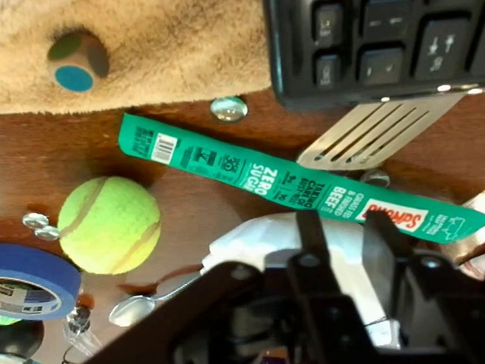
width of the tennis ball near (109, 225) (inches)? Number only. 2.5
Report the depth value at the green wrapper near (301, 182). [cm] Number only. 28.8
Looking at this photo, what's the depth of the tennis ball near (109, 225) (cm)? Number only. 28.3
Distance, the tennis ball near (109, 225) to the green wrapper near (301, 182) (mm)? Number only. 117
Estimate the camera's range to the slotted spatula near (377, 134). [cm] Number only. 24.2
